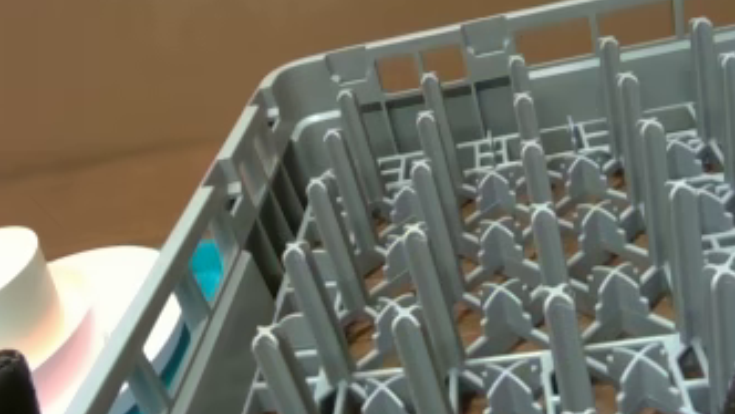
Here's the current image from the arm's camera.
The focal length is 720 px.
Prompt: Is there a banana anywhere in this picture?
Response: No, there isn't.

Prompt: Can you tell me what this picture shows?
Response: A grey plastic dish rack with rows of upright pegs sits on a brown surface, with white and teal objects partly visible to its left.

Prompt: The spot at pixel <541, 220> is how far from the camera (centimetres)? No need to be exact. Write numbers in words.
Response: twenty-nine centimetres

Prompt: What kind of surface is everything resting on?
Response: A plain brown surface

